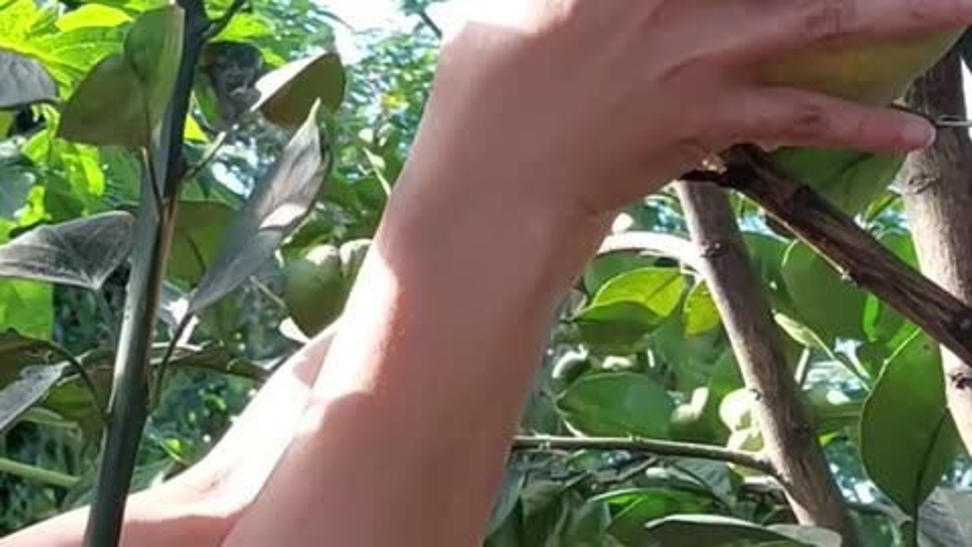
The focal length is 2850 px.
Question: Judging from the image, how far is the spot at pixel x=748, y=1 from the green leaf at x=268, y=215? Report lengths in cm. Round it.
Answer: 20 cm.

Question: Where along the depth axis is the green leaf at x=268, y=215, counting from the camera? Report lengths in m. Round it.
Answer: 1.02 m.

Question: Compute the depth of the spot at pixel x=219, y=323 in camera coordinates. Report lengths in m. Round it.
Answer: 1.50 m.

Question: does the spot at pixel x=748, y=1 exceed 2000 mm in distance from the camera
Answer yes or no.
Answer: No.

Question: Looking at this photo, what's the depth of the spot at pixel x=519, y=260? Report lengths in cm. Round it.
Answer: 95 cm.

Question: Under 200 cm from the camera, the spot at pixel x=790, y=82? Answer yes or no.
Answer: Yes.

